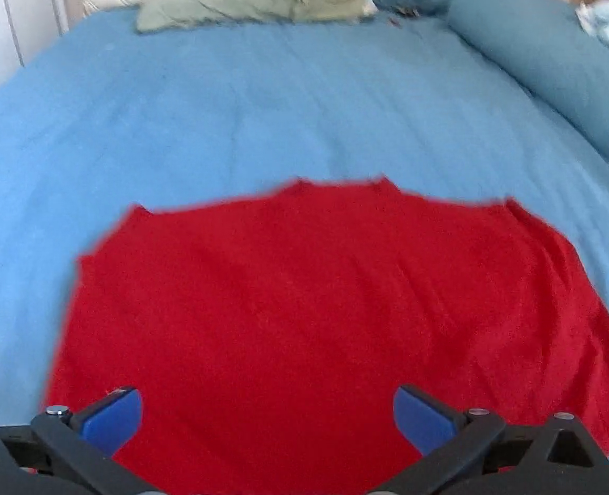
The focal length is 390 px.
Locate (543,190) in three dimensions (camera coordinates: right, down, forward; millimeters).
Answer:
(295, -79, 413)

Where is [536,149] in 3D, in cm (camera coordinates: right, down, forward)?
(34.2, -15.4, 48.8)

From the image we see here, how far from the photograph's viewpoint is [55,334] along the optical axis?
9.53 inches

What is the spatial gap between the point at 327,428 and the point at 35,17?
1.600 metres

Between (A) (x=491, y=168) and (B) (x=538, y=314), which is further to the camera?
(A) (x=491, y=168)

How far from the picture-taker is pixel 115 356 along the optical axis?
22.9 centimetres

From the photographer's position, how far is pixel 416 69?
67.3cm

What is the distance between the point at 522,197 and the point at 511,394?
258 mm

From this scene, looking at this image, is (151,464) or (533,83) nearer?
(151,464)

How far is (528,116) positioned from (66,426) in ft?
2.372

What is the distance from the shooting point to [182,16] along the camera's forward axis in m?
0.868

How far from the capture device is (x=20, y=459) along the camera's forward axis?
6.8cm

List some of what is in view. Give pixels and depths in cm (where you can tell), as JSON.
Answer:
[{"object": "red knitted garment", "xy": [324, 314], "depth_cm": 26.3}, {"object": "blue bed cover", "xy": [218, 109], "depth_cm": 49.5}, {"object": "long blue bolster", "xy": [576, 57]}, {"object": "pale green pillow", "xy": [250, 1], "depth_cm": 88.4}]

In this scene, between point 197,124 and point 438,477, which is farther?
point 197,124

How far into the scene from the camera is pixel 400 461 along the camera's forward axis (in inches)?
7.67

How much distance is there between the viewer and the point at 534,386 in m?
0.229

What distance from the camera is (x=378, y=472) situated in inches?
7.48

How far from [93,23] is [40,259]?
1.067 meters
